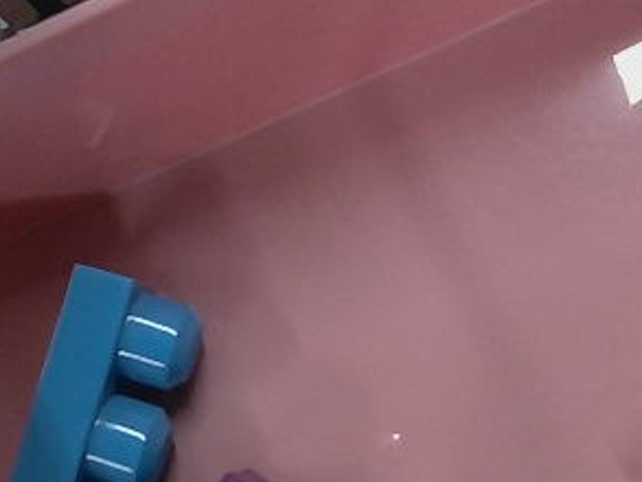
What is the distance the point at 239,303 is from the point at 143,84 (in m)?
0.08

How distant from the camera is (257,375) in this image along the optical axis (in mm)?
315

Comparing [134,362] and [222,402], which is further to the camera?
[222,402]

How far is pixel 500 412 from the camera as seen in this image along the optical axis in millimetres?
302

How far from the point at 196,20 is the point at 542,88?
11.7cm

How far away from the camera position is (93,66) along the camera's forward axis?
0.26 m

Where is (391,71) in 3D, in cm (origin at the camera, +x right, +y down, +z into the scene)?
(2.2, -5.4, 32.6)

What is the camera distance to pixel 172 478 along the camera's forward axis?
1.028 ft

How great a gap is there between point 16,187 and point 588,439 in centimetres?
18.3

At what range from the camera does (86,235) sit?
1.088ft

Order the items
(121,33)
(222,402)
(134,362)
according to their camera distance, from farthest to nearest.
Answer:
(222,402) → (134,362) → (121,33)

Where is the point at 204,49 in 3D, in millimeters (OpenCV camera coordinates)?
(-31, -52, 271)

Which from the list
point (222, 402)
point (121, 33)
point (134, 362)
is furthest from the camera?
point (222, 402)

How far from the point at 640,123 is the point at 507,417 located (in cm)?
9.5

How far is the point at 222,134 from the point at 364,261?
2.40 inches

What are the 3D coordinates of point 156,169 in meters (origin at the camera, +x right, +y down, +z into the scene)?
(-0.054, -0.023, 0.330)

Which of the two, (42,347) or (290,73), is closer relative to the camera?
(290,73)

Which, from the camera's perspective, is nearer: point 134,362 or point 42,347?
point 134,362

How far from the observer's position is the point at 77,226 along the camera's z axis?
1.091ft

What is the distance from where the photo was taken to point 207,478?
312mm

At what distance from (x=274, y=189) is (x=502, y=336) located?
0.273 ft

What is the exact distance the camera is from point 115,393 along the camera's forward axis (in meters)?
0.30

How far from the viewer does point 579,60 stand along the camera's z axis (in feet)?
1.05
